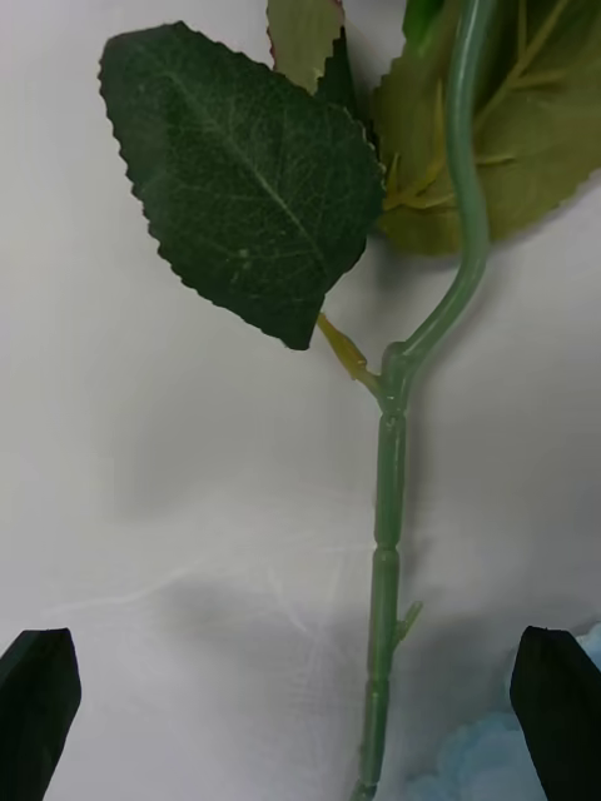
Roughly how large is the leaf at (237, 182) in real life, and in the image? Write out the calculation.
Actual size ≈ 4.1 cm
Edges: (108, 108), (359, 253)
Size in pixels = √((359 − 108)² + (253 − 108)²) = 290 px
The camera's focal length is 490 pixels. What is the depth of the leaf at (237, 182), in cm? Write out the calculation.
Distance from the camera = focal length × actual size / size in pixels = 490 × 4.1 / 290 = 6.9 cm
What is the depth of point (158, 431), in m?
0.123
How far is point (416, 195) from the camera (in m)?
0.092
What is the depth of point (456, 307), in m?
0.092
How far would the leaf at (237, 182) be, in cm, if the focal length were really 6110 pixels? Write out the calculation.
Distance from the camera = focal length × actual size / size in pixels = 6110 × 4.1 / 290 = 86.4 cm
